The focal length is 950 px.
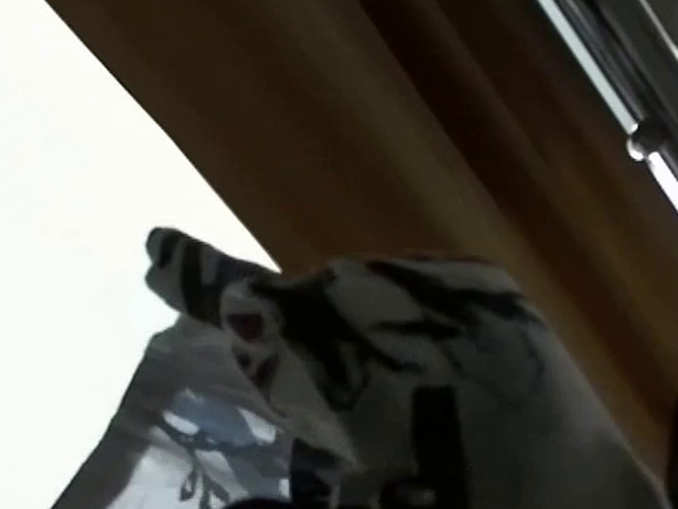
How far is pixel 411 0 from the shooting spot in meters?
1.03

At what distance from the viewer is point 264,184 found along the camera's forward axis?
101.1 cm

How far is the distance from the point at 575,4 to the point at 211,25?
0.77 m

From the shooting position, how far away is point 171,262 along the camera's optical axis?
8.50 inches

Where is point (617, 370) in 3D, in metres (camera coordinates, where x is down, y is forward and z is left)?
(0.147, 1.188, -0.354)

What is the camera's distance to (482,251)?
1.05 metres

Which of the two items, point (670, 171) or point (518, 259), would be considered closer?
point (670, 171)

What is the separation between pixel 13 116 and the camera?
1008mm

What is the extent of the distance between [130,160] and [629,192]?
0.61 m

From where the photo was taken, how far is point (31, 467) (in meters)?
0.95

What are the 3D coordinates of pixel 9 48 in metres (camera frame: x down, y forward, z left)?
(-0.210, 1.024, 0.337)

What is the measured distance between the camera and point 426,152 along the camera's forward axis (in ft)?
3.31

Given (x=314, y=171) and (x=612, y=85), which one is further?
(x=314, y=171)

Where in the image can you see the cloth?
[383,343]

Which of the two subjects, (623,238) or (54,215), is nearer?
(54,215)

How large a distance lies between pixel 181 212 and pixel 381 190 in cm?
22.0

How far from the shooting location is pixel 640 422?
1.19m

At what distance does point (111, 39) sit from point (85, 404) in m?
0.36
